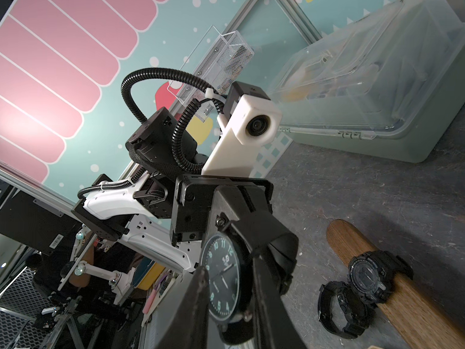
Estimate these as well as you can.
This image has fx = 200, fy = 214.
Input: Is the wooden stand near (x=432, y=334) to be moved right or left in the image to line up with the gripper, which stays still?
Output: left
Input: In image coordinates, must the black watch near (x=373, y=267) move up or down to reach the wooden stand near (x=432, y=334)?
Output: down
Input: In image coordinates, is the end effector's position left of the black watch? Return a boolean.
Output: True
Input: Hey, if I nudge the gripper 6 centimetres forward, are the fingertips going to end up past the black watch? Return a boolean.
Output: False
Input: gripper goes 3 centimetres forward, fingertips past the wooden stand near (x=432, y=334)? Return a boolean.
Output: False
